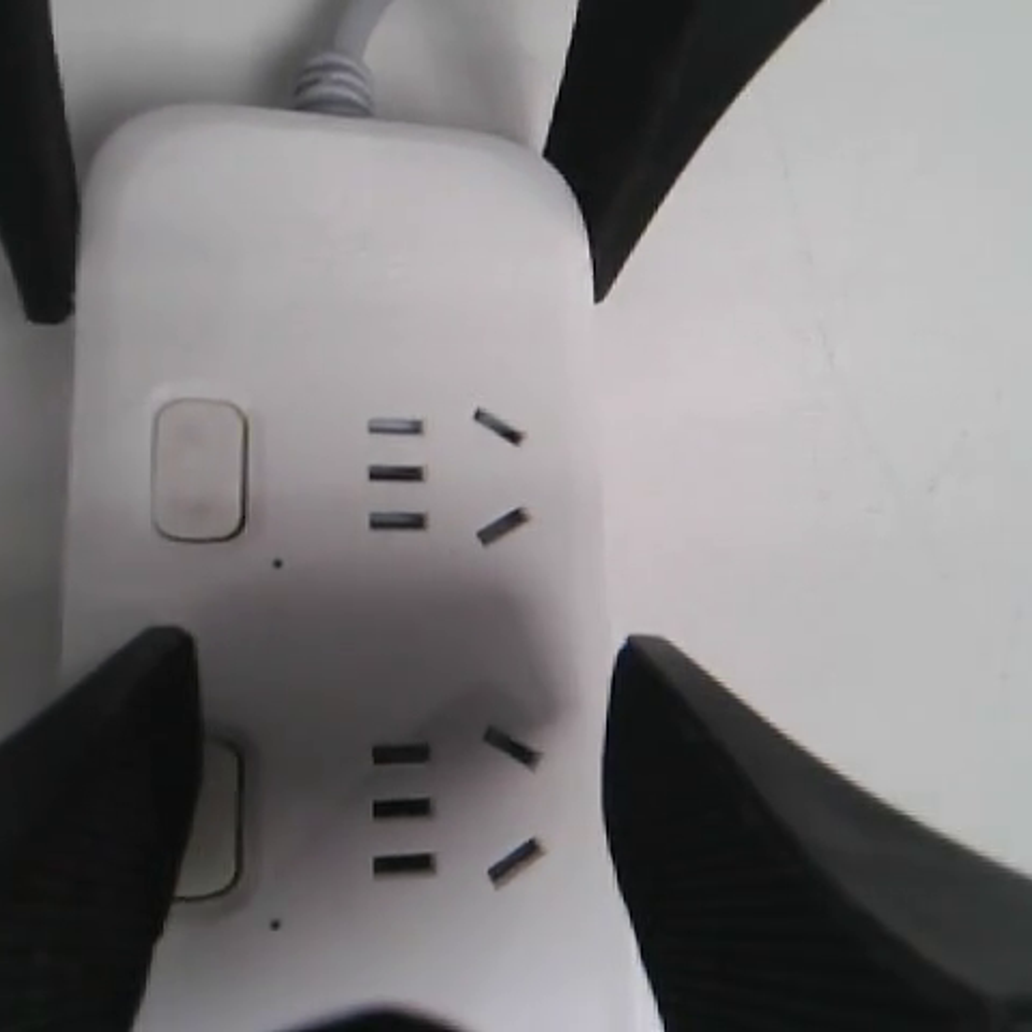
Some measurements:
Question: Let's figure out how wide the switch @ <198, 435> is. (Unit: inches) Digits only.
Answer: 0.4

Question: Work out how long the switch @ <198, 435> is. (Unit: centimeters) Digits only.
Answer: 1.8

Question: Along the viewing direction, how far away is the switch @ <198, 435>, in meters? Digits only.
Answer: 0.131

